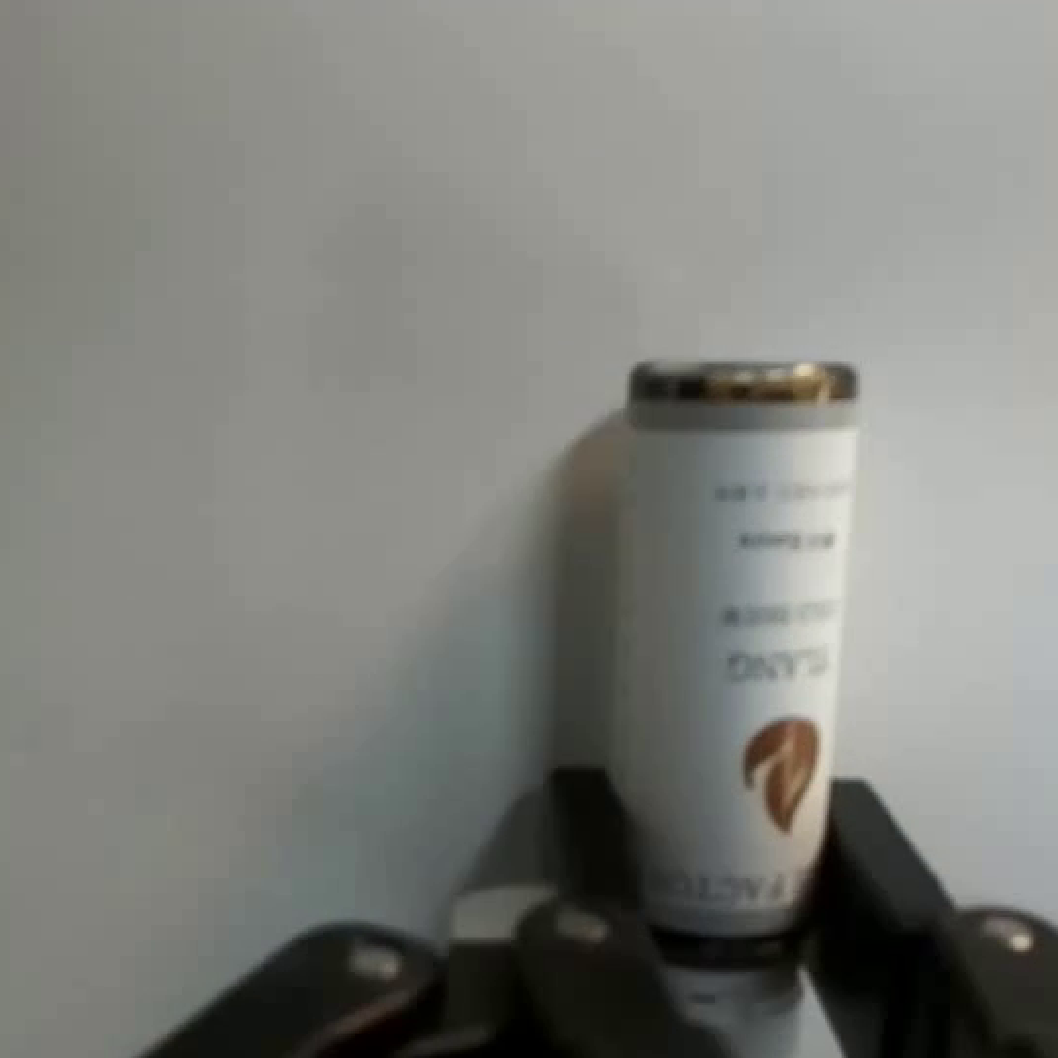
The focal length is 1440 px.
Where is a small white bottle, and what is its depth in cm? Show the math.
Position in the image: (739, 482)
Edges: (701, 934), (748, 362)
Span in pixels = √((748 − 701)² + (934 − 362)²) = 574 px
True span ≈ 5.9 cm
Depth = focal length × true span ÷ span in pixels = 1440 × 5.9 ÷ 574 = 14.8 cm
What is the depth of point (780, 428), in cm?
13.9
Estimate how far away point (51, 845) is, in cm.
16.6
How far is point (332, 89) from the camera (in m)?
0.150
